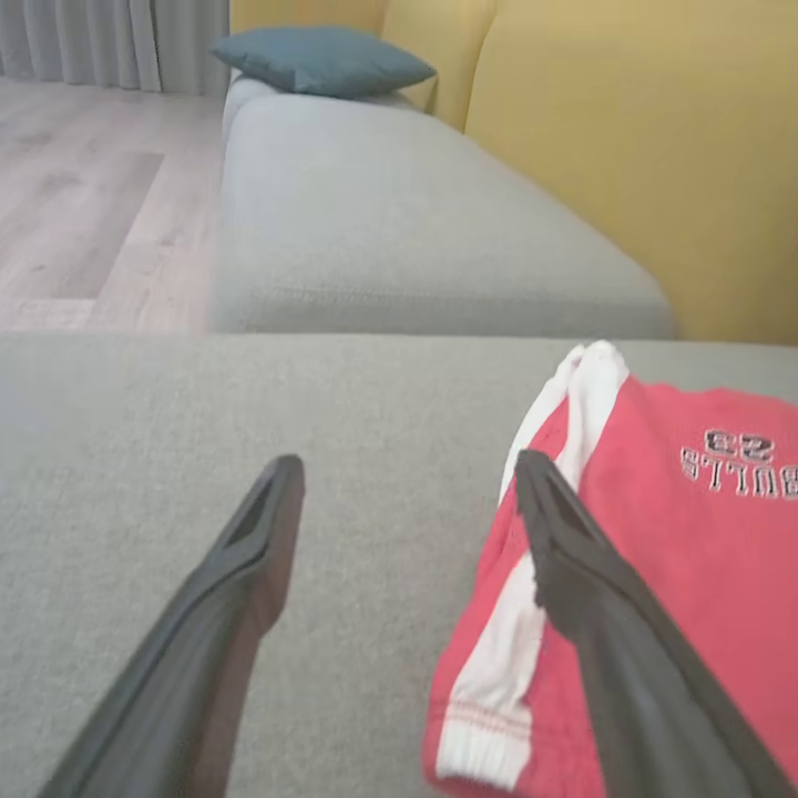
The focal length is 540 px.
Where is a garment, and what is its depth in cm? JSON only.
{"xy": [709, 478], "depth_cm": 28.1}
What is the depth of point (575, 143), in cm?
95.8
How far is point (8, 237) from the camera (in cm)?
127.2
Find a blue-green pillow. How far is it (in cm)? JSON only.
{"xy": [330, 62], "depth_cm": 140.1}
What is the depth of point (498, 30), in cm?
127.4
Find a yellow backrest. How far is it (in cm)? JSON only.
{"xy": [685, 112], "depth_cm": 71.7}
